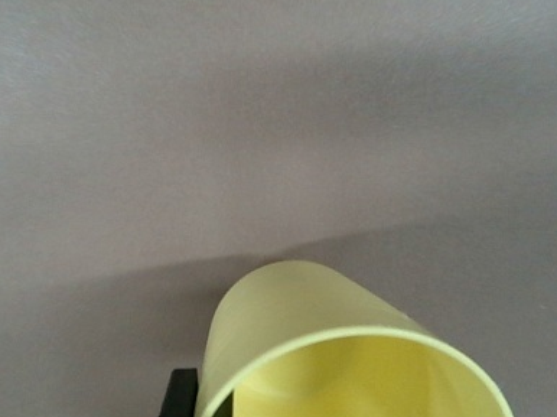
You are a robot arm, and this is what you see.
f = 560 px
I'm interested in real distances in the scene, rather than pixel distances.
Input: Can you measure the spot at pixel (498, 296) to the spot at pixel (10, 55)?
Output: Approximately 8.2 inches.
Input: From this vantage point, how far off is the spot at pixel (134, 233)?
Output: Approximately 8.2 inches.
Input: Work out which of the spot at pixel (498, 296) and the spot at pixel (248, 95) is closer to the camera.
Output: The spot at pixel (248, 95).
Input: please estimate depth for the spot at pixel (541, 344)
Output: Approximately 9.5 inches.
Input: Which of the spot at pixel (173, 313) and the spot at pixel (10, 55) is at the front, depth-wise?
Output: The spot at pixel (10, 55).
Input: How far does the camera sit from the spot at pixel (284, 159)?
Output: Approximately 8.3 inches.
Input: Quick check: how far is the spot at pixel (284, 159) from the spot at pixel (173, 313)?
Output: Approximately 2.9 inches.
